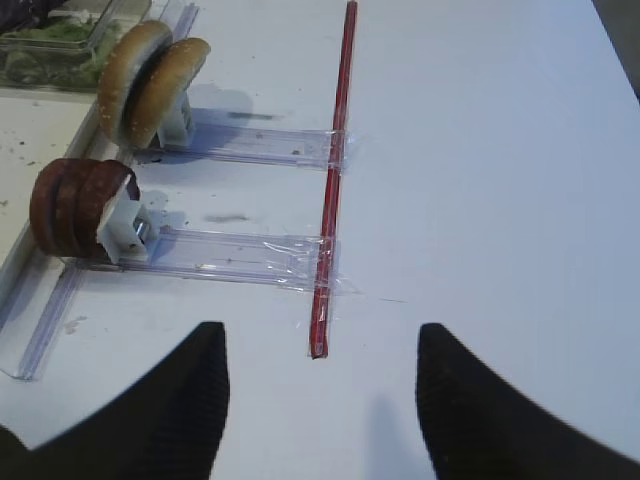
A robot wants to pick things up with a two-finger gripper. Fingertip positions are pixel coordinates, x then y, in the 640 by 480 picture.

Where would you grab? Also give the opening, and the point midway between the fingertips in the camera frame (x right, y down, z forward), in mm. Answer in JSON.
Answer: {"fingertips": [[20, 251], [160, 187]], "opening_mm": 90, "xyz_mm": [-145, -5, 312]}

